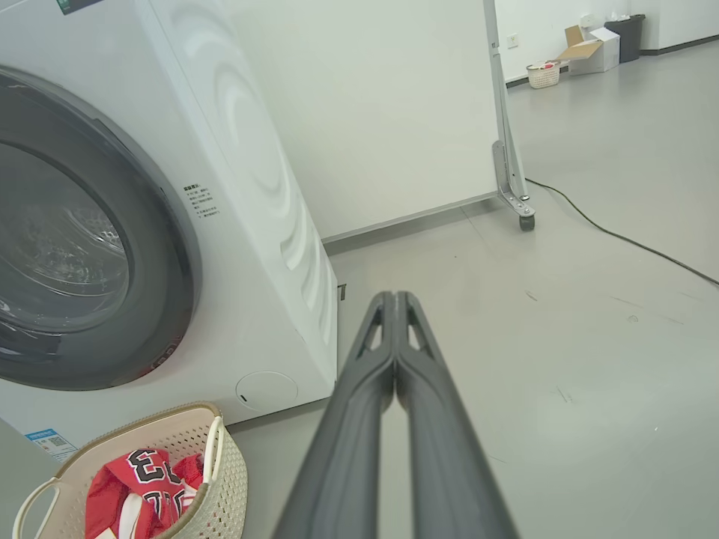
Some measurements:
[INFO] the point at (x=230, y=468) distance from lens (cm): 56
[INFO] depth of the point at (x=398, y=107) (cm): 107
[INFO] more distant of the point at (x=451, y=281) / the point at (x=247, y=193): point at (x=451, y=281)
[INFO] camera depth of the point at (x=430, y=289) (cm): 99
